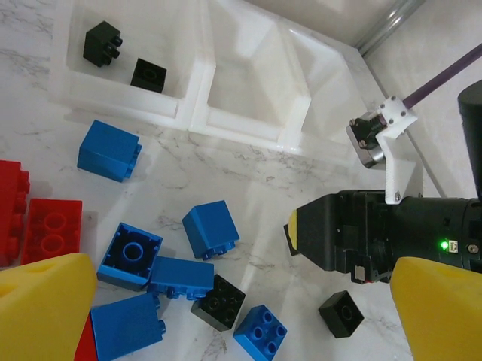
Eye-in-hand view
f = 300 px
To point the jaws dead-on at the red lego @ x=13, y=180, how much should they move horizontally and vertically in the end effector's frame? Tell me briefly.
Go 0.151 m to the left and 0.022 m down.
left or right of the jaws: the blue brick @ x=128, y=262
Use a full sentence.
With the gripper as reference, the blue brick @ x=128, y=262 sits to the left.
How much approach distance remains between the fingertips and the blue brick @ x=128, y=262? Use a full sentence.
Along where the gripper points, the separation between its tips and the blue brick @ x=128, y=262 is 0.074 m.
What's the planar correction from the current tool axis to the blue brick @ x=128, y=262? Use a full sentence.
Move the gripper 0.077 m to the left and 0.073 m down.
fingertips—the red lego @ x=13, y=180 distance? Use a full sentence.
Measured at the fingertips, my distance to the red lego @ x=13, y=180 is 0.180 m.
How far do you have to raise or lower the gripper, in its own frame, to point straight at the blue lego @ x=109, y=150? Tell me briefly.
Go 0.023 m down.
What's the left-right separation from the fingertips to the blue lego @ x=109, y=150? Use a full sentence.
The lateral shift required before the jaws line up with the blue lego @ x=109, y=150 is 0.108 m to the left.
